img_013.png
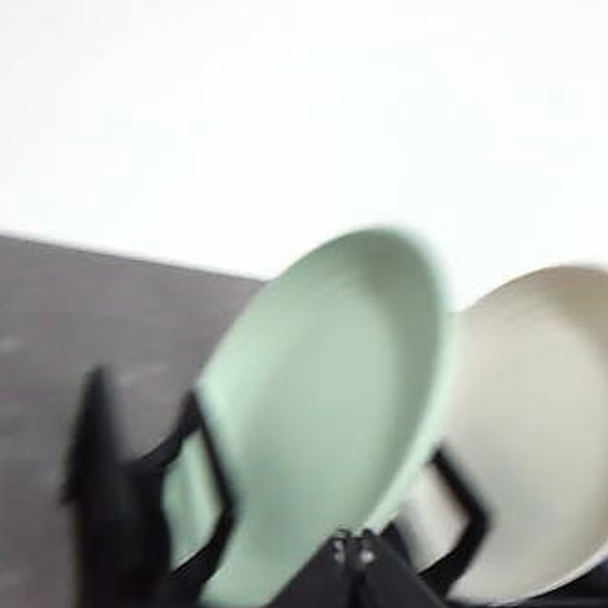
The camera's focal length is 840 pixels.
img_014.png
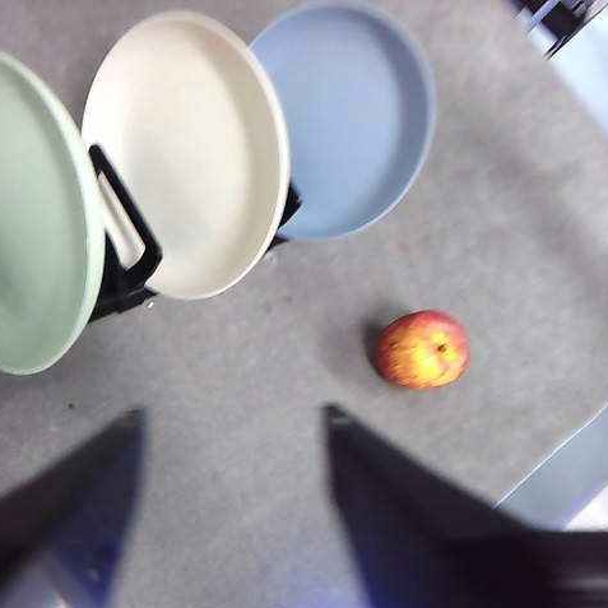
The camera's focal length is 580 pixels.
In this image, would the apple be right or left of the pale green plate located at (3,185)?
right
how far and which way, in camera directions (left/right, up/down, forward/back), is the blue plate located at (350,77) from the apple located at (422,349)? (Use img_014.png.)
left: 6.2 centimetres; up: 23.7 centimetres; forward: 0.1 centimetres
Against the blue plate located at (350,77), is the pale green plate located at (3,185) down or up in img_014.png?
down
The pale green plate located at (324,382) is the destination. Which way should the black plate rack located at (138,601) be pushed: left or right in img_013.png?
right
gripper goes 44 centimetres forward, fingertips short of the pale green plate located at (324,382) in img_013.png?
no
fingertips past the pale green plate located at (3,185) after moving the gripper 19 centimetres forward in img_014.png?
no
